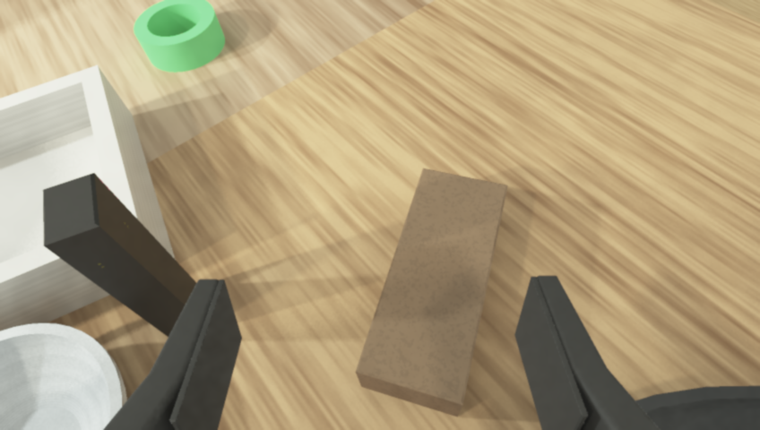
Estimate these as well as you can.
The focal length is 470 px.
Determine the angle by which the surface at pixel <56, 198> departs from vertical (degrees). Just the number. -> 90
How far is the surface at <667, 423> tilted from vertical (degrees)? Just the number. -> 50
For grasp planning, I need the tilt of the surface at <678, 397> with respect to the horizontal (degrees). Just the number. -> 0
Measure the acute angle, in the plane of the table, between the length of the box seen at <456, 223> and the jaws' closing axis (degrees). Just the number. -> 72
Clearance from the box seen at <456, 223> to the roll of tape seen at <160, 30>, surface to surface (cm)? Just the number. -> 16.3
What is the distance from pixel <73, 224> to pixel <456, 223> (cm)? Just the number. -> 12.7
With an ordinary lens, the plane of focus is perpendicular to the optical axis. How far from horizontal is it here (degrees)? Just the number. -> 33
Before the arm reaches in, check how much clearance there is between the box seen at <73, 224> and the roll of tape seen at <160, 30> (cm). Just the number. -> 14.7
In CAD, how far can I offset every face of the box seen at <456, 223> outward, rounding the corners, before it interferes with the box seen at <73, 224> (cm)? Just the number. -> 6.8
